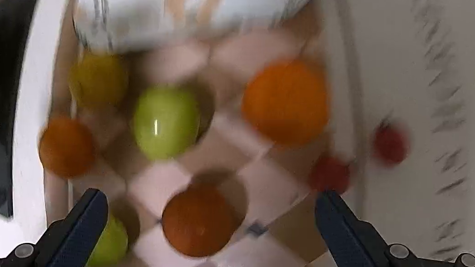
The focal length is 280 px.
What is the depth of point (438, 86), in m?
0.179
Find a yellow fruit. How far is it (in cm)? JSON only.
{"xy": [99, 78], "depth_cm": 22.7}
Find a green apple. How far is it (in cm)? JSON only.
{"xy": [165, 125], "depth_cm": 20.5}
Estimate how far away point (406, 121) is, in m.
0.187
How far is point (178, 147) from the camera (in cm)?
21.2
